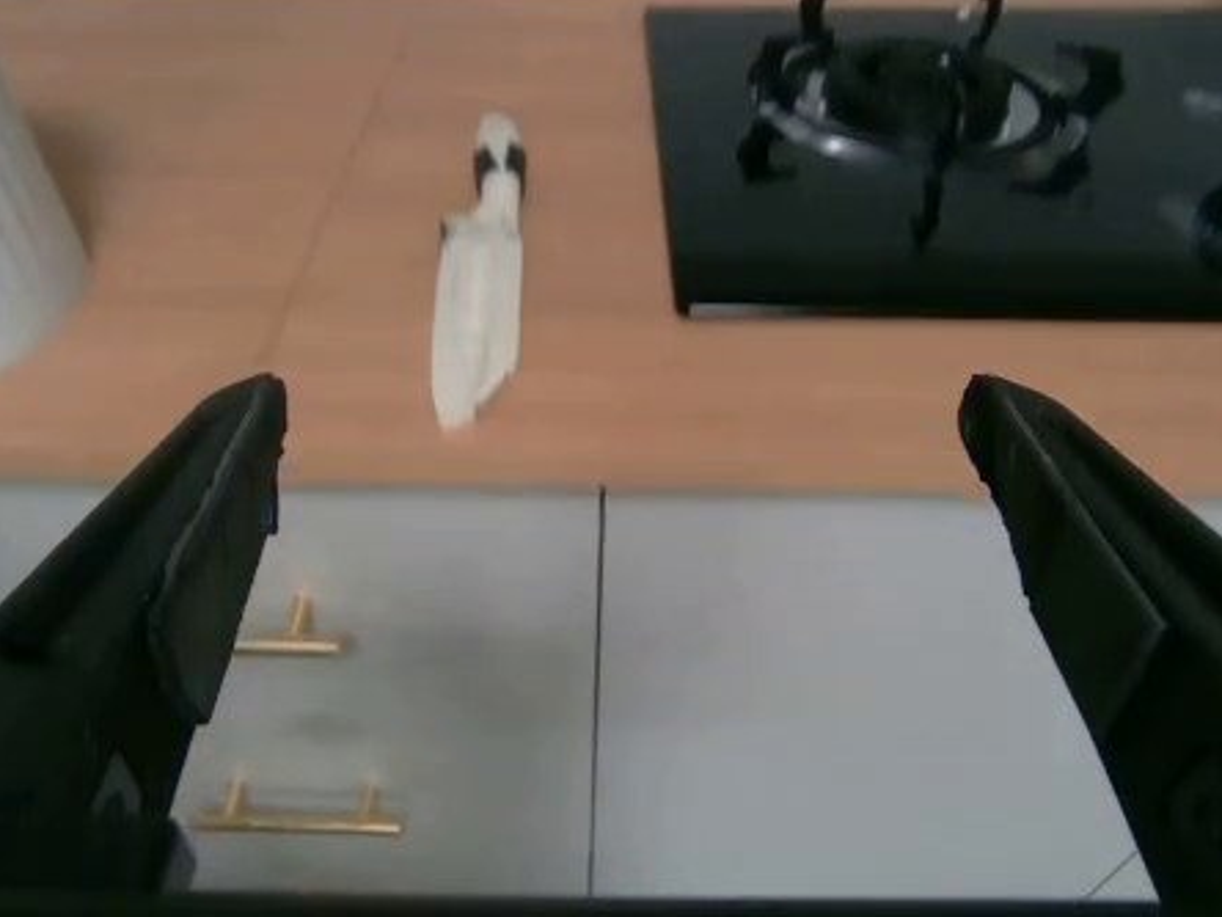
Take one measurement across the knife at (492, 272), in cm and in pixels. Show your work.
True size ≈ 4.2 cm
Edge pixels: (438, 271), (524, 274)
Size in pixels = √((524 - 438)² + (274 - 271)²) = 86 px
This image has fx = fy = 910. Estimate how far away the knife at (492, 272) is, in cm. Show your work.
Distance from the camera = focal length · true size / size in pixels = 910 · 4.2 / 86 = 44.4 cm
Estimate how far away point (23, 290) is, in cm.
41.0
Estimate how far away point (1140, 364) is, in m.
0.40
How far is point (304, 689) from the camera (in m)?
0.52
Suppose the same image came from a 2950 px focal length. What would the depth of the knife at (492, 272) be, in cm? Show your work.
Distance from the camera = focal length · true size / size in pixels = 2950 · 4.2 / 86 = 144.1 cm
